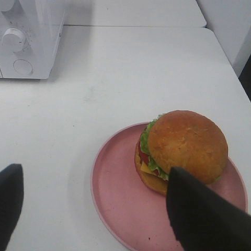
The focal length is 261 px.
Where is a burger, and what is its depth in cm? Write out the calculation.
Pixel: (182, 150)
Endpoints: (135, 161), (225, 139)
Size in the image = √((225 − 135)² + (161 − 139)²) = 93 px
Actual size ≈ 12.1 cm
Distance = focal length × actual size / size in the image = 261 × 12.1 / 93 = 34.0 cm
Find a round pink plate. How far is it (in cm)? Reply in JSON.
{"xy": [129, 209], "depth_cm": 35.5}
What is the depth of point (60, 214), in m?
0.357
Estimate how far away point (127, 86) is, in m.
0.536
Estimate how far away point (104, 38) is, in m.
0.659
